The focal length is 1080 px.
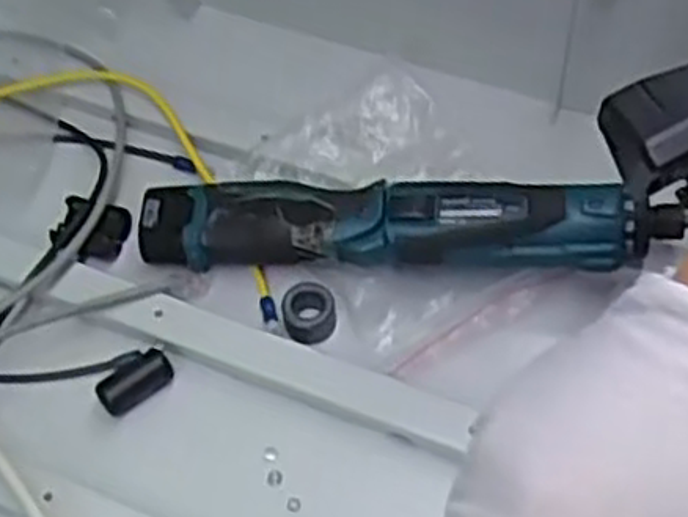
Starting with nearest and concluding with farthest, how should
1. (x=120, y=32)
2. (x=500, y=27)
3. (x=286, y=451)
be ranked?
(x=286, y=451) < (x=500, y=27) < (x=120, y=32)

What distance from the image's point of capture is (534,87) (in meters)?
0.668

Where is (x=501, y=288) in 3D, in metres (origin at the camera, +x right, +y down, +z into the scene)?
(0.083, 0.016, 0.567)

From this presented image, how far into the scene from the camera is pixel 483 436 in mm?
293

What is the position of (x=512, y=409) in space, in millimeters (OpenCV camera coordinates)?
(45, 41, 290)

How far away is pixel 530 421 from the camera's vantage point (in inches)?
11.15

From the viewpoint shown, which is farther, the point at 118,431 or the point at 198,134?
the point at 198,134

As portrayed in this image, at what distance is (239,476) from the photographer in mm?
537

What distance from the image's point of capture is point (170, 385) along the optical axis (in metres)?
0.563

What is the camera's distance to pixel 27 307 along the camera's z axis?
23.52 inches

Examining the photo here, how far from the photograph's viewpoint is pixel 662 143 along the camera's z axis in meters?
0.307

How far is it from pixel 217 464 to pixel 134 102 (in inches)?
9.86

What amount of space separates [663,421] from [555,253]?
299 mm

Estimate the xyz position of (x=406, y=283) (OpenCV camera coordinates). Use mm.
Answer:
(33, 14, 579)

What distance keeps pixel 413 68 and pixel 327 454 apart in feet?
0.913

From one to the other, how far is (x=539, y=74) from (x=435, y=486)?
27.0 centimetres

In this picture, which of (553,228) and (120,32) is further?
(120,32)

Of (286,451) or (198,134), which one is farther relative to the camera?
(198,134)

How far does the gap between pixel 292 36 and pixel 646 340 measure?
1.622 ft

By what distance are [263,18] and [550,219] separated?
27.6 cm

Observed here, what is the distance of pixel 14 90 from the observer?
69.5 centimetres

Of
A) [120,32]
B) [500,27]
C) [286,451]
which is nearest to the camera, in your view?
[286,451]

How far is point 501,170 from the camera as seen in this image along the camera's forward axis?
2.341 feet
